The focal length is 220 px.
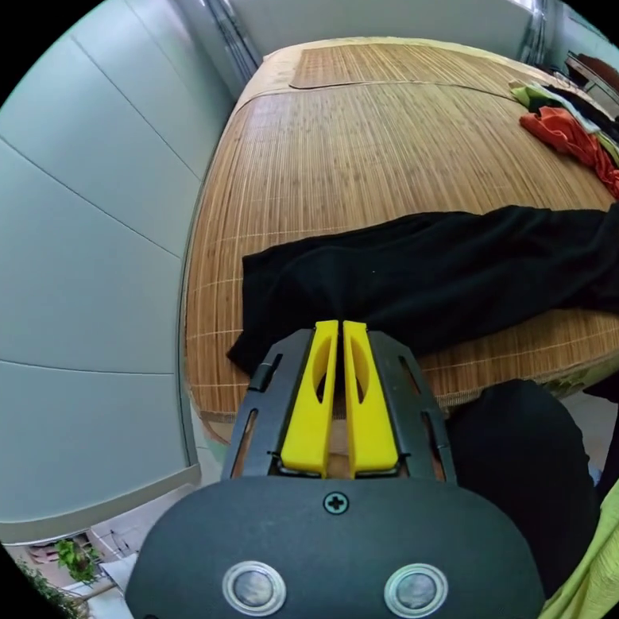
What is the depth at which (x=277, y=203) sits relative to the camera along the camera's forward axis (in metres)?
0.35

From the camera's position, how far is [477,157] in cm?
30.4

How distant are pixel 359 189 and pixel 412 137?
0.20 metres

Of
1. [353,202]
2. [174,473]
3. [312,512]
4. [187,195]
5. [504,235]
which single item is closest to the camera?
[312,512]

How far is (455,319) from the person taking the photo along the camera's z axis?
234 mm

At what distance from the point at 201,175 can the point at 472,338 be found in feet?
5.57

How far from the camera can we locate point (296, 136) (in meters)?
0.40

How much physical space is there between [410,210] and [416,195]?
36 millimetres

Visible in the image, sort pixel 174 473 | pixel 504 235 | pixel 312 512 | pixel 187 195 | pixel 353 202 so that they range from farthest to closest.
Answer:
pixel 187 195 > pixel 174 473 > pixel 353 202 > pixel 504 235 > pixel 312 512

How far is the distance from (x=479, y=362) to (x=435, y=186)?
0.943 ft

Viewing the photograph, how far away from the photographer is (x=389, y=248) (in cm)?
28.3

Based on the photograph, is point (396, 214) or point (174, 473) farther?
point (174, 473)

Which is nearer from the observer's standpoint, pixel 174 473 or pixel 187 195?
pixel 174 473

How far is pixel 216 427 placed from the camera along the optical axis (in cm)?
31.4

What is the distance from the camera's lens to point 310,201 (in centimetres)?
34.5

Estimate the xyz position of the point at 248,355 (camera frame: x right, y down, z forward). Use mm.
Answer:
(-79, 57, 277)

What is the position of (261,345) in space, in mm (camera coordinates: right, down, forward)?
(-60, 44, 276)

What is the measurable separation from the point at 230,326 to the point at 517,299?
397 millimetres

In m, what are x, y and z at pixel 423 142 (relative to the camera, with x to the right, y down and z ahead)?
(0.215, -0.339, 0.339)

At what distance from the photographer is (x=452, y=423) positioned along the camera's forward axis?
0.21 m

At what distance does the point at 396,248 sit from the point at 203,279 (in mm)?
290

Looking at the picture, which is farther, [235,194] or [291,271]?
[235,194]

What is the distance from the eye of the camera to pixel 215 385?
28.2cm
